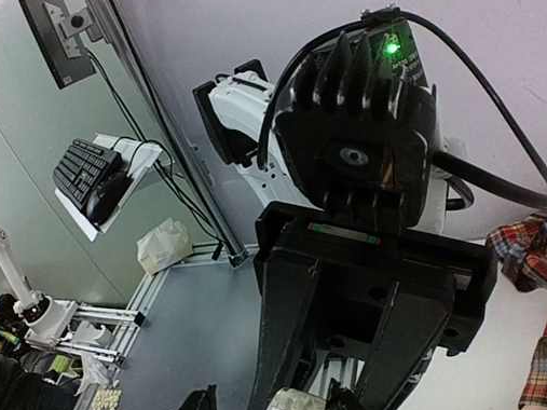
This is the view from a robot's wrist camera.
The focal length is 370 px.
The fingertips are 46.1 centimetres off the work surface.
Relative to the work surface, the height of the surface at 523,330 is 0.0 centimetres.
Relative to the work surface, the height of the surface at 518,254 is 6.2 centimetres.
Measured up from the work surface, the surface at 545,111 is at 24.9 centimetres.
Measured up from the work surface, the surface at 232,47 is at 46.3 centimetres.
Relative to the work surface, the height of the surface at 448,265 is 44.3 centimetres.
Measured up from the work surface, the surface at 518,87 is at 29.8 centimetres.
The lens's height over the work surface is 55.3 centimetres.
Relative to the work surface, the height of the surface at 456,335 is 41.3 centimetres.
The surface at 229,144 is 37.5 centimetres above the work surface.
